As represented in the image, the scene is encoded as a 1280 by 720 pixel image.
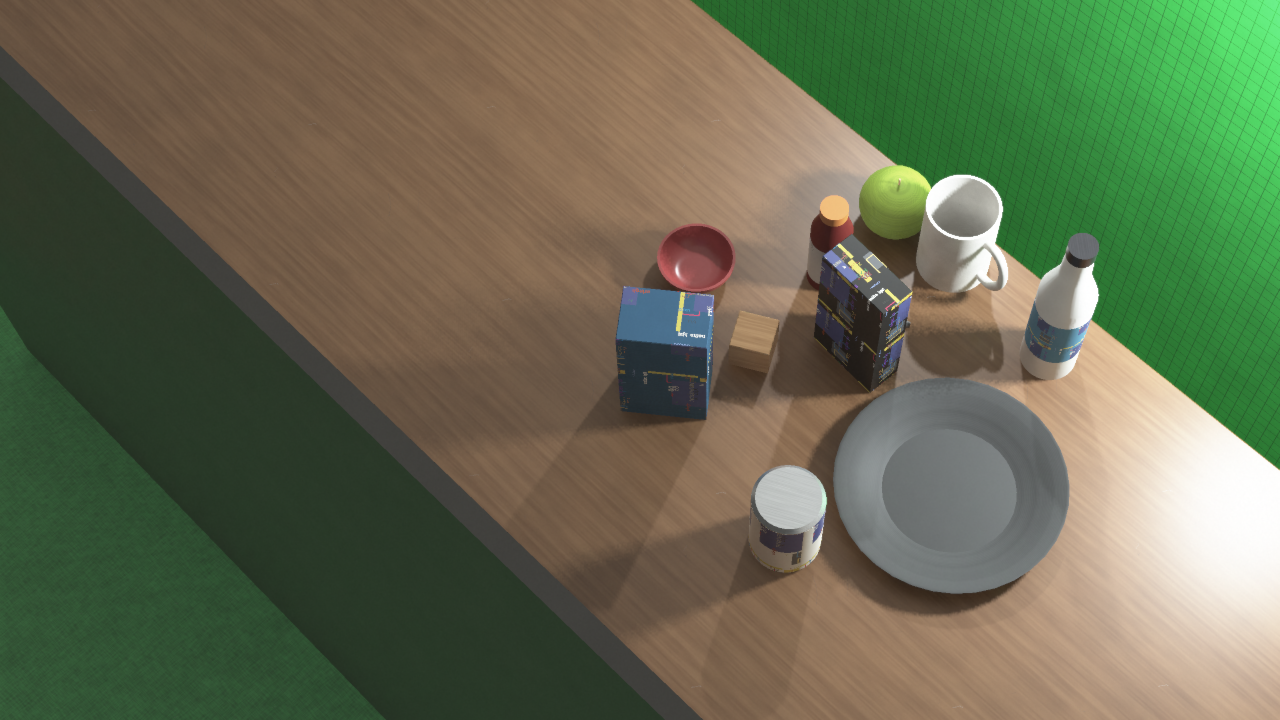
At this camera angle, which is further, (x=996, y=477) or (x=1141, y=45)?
(x=1141, y=45)

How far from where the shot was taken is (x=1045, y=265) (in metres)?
2.900

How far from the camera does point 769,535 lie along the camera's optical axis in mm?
2043

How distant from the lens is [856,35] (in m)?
2.866

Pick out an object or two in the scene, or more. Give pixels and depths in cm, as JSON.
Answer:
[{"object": "bowl", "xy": [696, 258], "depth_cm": 228.7}, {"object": "mug", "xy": [961, 217], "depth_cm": 226.9}]

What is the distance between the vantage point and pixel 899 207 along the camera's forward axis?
223.6cm

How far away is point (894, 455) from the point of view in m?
2.174

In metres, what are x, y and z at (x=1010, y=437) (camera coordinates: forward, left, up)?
(2.173, -0.386, -0.081)

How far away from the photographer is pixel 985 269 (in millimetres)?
2250

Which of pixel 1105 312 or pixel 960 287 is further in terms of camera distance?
pixel 1105 312

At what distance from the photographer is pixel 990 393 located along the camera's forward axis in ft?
7.170

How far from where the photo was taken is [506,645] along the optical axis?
182.0 cm

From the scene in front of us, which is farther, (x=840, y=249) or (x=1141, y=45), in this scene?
(x=1141, y=45)

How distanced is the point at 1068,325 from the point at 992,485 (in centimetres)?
18.5

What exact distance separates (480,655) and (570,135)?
67.7cm

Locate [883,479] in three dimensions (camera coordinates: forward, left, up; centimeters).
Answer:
(216.2, -25.2, -12.4)

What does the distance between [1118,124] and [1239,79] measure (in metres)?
0.249

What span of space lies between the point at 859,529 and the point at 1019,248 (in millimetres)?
919
